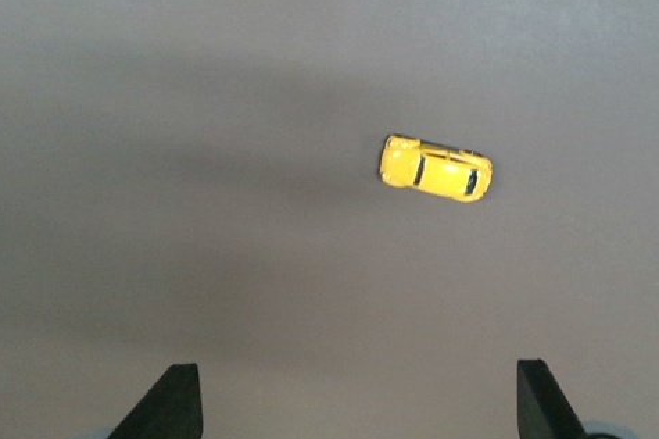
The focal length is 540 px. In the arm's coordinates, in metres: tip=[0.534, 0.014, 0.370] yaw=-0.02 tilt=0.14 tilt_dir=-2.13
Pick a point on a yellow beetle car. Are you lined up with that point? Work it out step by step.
Yellow beetle car: at (428, 167)
Spot straight below the gripper: (407, 151)
Offset right in the picture ≈ 0.019 m
Offset up in the picture ≈ -0.014 m
Picture right, in the arm's axes = (cos(yaw), sin(yaw)) = (cos(-0.02), sin(-0.02)) = (1.000, -0.020)
Picture up, in the arm's axes = (-sin(yaw), cos(yaw)) = (0.020, 1.000)
Move = offset right × picture right + offset up × picture up = 0.019 × (1.000, -0.020) + (-0.014) × (0.020, 1.000) = (0.019, -0.014) m
New position = tip + move = (0.534, 0.014) + (0.019, -0.014) = (0.553, 0.000) m
Length of the move = √(0.019² + (-0.014)²) = 0.024 m
Lined up (within 0.02 m)? 0.024 ≥ 0.02, so no
